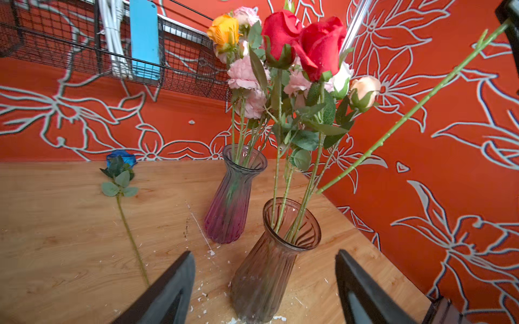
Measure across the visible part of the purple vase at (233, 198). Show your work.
Actual size ≈ 23.2 cm
Edge pixels: (222, 243), (247, 146)
Size in pixels = sqrt((247 - 222)^2 + (243 - 146)^2) = 100 px
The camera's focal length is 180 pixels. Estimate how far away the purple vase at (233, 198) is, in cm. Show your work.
Distance from the camera = focal length * actual size / size in pixels = 180 * 23.2 / 100 = 41.8 cm
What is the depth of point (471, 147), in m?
0.522
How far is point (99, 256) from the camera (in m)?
0.346
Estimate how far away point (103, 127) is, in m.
0.519
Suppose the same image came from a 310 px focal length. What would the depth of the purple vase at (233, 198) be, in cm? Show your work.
Distance from the camera = focal length * actual size / size in pixels = 310 * 23.2 / 100 = 71.9 cm
